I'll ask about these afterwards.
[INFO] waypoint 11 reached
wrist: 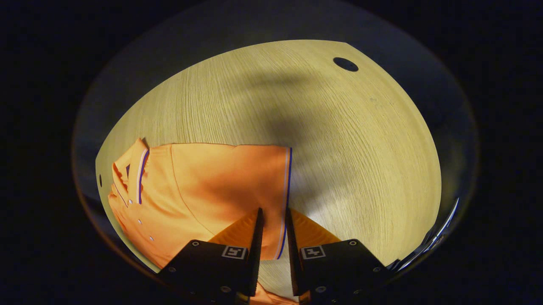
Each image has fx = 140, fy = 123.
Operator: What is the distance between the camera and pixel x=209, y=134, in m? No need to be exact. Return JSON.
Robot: {"answer_m": 0.16}
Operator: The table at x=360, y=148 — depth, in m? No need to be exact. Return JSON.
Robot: {"answer_m": 0.15}
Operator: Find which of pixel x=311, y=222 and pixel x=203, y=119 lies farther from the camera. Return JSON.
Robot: {"answer": "pixel x=203, y=119"}
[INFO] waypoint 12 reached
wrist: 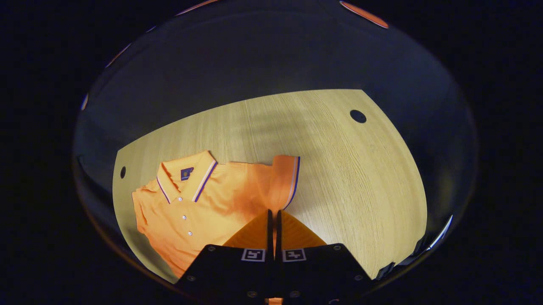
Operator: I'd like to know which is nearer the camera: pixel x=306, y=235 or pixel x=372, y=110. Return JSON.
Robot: {"answer": "pixel x=306, y=235"}
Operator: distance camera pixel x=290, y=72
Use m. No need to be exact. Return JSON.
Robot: {"answer_m": 0.29}
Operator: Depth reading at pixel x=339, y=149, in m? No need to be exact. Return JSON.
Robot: {"answer_m": 0.29}
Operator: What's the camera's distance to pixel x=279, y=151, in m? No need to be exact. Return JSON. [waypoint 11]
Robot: {"answer_m": 0.15}
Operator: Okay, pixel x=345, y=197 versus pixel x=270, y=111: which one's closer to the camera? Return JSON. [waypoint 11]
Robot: {"answer": "pixel x=345, y=197"}
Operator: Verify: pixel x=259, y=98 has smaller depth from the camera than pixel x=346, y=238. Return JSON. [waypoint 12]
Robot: {"answer": false}
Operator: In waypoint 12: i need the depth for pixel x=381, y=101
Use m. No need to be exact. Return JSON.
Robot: {"answer_m": 0.39}
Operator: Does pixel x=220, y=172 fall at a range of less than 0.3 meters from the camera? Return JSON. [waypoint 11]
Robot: {"answer": true}
